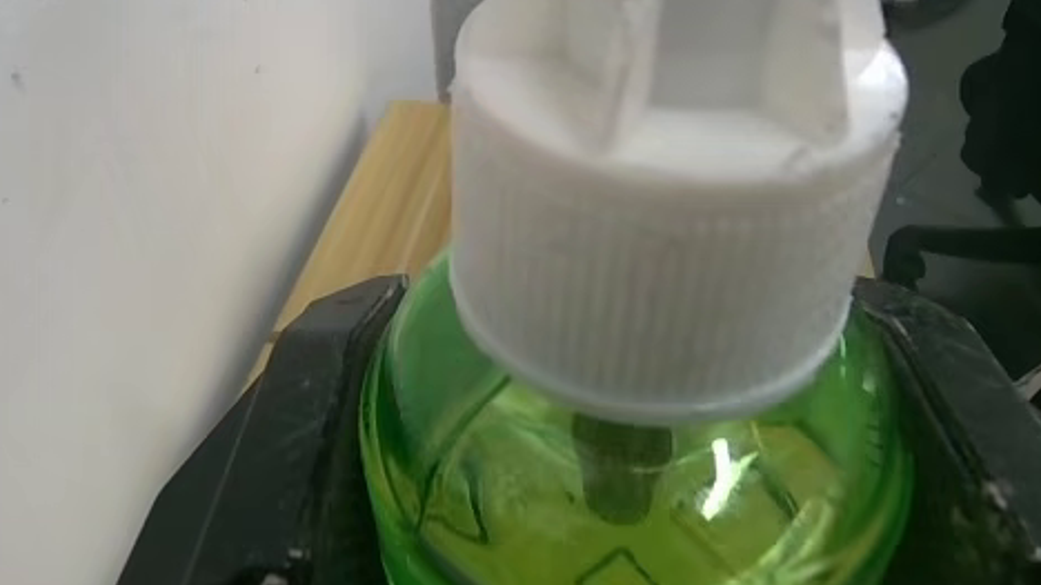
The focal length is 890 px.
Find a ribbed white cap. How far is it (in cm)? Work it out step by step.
Location: (683, 90)
Opposite edges: (460, 52), (896, 58)
Apparent size = sqrt((896 - 460)^2 + (58 - 52)^2) = 436 px
True size: about 2.9 cm
Distance from the camera = focal length * true size / apparent size = 890 * 2.9 / 436 = 5.9 cm
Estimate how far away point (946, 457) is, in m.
0.06
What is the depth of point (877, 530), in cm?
6.4
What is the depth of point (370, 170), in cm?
53.6
